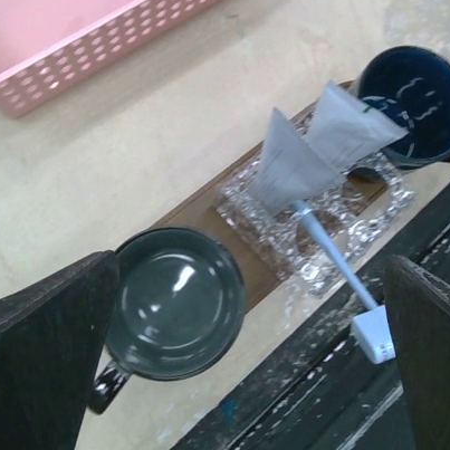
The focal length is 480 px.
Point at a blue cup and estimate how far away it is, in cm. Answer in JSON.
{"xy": [410, 84], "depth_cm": 38.9}
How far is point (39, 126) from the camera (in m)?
0.401
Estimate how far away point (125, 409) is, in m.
0.373
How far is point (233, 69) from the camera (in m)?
0.445
